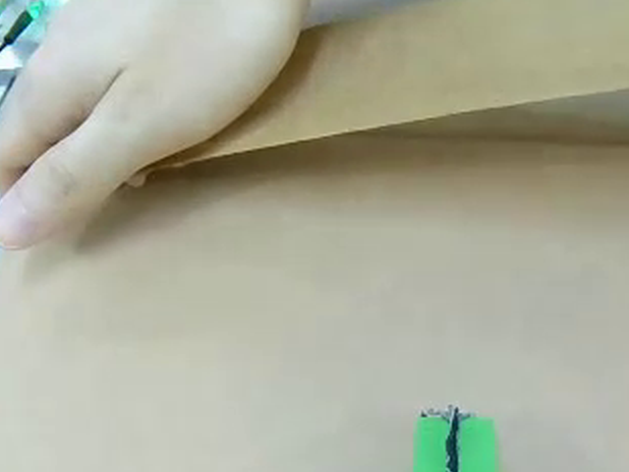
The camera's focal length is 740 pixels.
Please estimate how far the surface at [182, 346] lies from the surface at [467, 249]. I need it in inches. 3.1in.
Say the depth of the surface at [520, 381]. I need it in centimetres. 16.2cm.
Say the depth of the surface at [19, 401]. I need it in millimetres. 195mm.
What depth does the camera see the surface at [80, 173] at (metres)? 0.198m.
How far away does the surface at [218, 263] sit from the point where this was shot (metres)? 0.202m.
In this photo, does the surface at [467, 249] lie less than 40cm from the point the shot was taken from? Yes.
